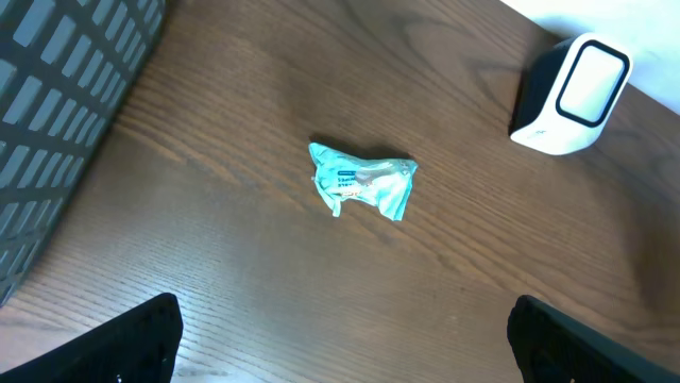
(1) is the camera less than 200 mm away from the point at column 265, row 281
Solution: nope
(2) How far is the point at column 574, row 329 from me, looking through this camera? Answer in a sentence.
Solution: The estimated depth of the point at column 574, row 329 from the camera is 72 mm.
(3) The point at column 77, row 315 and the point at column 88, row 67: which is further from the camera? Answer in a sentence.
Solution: When the point at column 77, row 315 and the point at column 88, row 67 are compared by camera distance, the farther is the point at column 77, row 315.
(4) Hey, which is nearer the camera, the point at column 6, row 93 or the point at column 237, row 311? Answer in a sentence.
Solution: Of the point at column 6, row 93 and the point at column 237, row 311, the camera is closer to the point at column 6, row 93.
